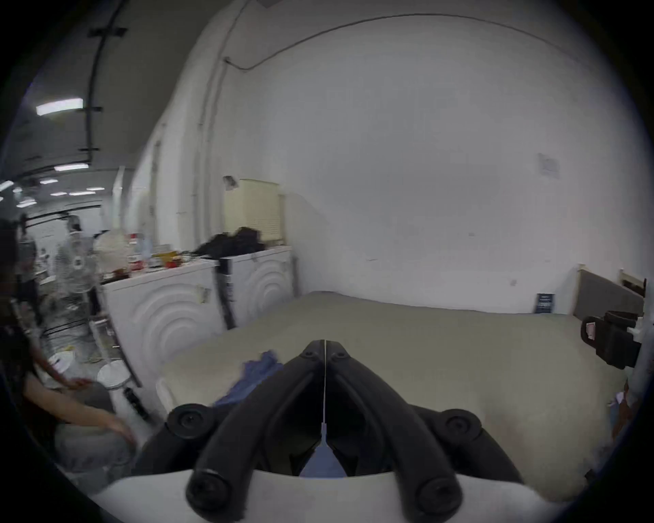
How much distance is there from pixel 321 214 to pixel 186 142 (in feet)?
4.821

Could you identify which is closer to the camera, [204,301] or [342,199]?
[204,301]

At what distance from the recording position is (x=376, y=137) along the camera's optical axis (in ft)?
3.576

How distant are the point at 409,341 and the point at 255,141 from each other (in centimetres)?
200.1

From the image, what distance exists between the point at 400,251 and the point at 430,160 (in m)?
0.615

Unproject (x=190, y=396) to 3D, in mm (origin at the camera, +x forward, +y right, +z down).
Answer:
(400, -421, 414)

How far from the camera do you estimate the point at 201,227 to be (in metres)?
1.518

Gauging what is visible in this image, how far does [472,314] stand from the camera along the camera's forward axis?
0.903 metres

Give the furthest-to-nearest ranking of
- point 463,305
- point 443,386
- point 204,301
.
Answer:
point 463,305
point 204,301
point 443,386

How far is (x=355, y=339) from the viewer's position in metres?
0.774

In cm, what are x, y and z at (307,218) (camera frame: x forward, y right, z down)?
(144.8, -15.4, -33.4)

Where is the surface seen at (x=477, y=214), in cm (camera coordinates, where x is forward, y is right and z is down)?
(90.6, 89.1, -28.9)

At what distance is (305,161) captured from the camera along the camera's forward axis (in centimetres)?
136.5

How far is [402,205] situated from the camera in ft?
3.648

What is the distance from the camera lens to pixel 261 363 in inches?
23.42

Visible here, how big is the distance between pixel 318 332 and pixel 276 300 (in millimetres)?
534

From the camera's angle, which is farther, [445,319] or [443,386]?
[445,319]

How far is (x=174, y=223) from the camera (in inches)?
52.65

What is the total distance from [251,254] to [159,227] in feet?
4.456

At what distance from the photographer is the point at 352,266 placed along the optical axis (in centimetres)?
134.3

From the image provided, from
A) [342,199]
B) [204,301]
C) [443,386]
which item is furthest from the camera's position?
[342,199]

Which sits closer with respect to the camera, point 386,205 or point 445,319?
point 445,319

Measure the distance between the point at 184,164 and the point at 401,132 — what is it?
1790 mm
